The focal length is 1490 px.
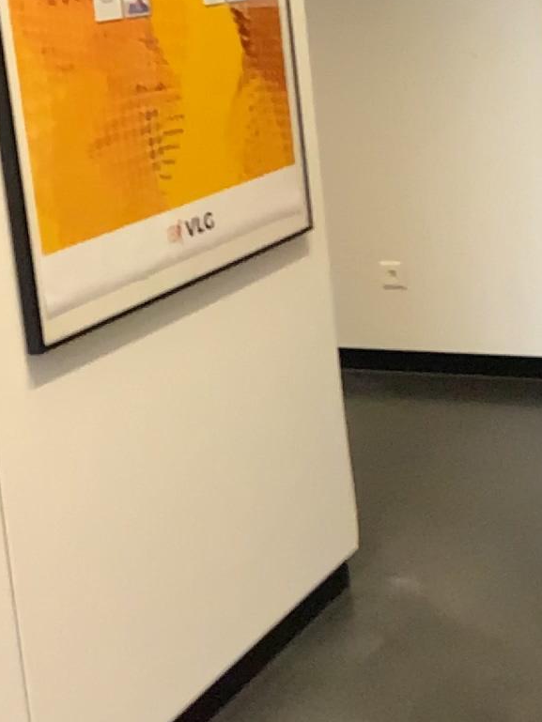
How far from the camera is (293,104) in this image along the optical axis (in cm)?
309

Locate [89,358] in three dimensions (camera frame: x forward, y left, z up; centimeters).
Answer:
(254, 30, 1)

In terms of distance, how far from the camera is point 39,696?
2497 mm

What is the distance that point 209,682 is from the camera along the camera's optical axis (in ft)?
9.72

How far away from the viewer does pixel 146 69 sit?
2.60 metres

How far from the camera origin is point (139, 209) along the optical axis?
2.60m

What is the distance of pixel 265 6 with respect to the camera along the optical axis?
296 centimetres

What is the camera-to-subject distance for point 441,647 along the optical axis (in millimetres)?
3129

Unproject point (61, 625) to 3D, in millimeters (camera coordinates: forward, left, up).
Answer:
(2533, 337, -425)

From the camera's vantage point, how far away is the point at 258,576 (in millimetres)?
3080

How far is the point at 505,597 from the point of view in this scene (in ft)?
10.8

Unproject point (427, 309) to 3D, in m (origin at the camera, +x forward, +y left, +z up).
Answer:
(4.88, -0.51, 0.17)
